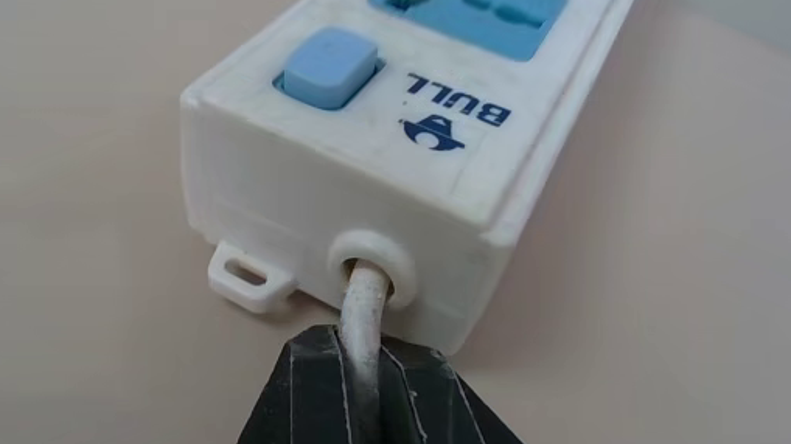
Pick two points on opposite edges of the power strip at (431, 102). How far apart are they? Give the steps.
True size ≈ 5.8 cm
Opposite edges: (271, 25), (554, 161)
Apparent size = √((554 − 271)² + (161 − 25)²) = 314 px
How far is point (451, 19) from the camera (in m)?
0.126
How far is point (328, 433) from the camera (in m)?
0.067
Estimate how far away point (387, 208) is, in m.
0.096
